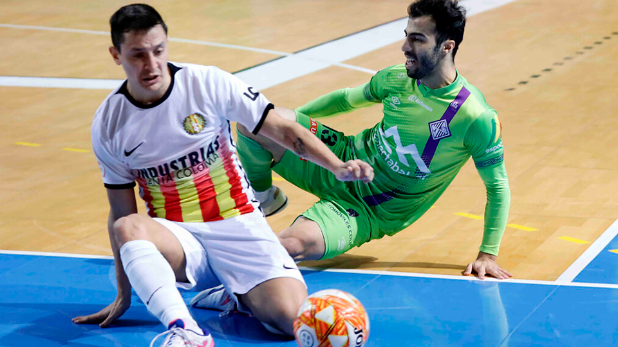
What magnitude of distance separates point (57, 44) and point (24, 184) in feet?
39.3

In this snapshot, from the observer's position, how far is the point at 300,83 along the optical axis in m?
20.4

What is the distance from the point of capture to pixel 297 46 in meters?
24.8

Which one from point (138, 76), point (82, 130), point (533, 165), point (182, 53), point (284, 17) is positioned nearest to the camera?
point (138, 76)

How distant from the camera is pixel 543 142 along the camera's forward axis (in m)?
15.3

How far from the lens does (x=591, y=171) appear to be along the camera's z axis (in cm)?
1367

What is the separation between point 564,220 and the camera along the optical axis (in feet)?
38.1

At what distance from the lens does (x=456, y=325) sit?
869 cm

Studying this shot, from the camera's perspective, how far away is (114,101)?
321 inches

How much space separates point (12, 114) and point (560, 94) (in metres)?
5.92

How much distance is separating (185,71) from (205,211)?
0.74m

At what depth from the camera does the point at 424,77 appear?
9805mm

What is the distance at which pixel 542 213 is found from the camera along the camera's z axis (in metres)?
12.0

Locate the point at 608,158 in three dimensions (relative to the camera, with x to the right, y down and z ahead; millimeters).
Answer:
(2494, -126, 14305)

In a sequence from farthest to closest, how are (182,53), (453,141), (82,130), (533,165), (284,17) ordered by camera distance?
(284,17), (182,53), (82,130), (533,165), (453,141)

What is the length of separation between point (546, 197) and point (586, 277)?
9.37 ft

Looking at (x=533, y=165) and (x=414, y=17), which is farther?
(x=533, y=165)

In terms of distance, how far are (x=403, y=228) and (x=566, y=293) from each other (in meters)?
1.51

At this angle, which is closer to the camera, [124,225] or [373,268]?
[124,225]

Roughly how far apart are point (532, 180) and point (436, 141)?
3.75 m

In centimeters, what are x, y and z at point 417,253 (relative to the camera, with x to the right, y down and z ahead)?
(68, 50, 1077)

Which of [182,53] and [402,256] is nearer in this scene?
[402,256]

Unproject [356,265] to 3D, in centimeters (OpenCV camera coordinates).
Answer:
(29, 56, 1049)
